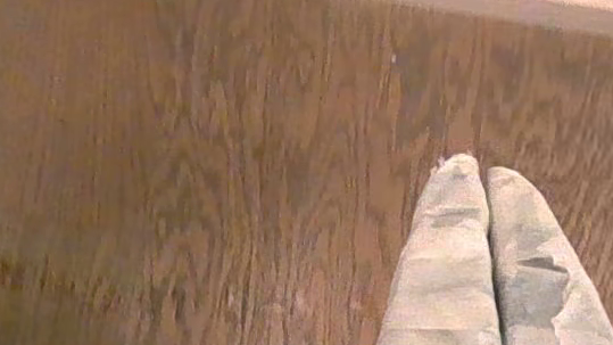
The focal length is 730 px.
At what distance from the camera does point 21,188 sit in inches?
25.16

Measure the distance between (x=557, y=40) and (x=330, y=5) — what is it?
196 mm

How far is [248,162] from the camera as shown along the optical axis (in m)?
0.623

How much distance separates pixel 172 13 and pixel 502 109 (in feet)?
0.948

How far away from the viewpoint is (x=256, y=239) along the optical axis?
2.018ft

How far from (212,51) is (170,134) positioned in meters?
0.078

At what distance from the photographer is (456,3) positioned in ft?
2.012

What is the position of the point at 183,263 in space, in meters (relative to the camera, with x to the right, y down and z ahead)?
(-0.099, 0.077, 0.619)

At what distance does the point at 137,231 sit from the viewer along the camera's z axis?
62.5cm

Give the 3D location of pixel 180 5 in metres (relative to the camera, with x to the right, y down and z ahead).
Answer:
(-0.102, -0.139, 0.643)

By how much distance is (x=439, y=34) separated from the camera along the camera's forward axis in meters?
0.618

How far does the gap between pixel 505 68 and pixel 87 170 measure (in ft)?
1.181

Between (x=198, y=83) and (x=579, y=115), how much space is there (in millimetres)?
323

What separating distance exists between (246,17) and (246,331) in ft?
0.862

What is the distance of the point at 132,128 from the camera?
0.636 m

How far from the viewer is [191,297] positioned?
2.018 feet

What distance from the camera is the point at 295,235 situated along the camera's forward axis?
612 mm

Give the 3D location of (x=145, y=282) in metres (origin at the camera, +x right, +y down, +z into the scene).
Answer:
(-0.130, 0.092, 0.620)
